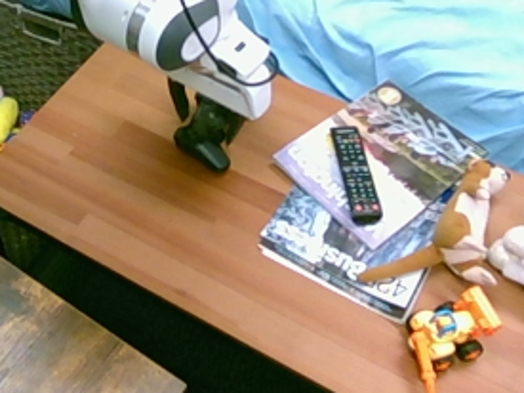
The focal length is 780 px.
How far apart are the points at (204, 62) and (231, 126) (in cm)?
14.4
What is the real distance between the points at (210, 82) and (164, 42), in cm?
20.0
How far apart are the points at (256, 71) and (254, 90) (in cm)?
2.6
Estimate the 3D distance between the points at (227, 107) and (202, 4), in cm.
23.3
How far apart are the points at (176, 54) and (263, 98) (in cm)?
19.6
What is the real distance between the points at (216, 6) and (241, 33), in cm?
11.4
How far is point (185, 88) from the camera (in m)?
1.176
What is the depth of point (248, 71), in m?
1.022
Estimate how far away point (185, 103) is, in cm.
119.7
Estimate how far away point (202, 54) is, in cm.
95.2
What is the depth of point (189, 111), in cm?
121.7
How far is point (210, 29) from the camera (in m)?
0.943
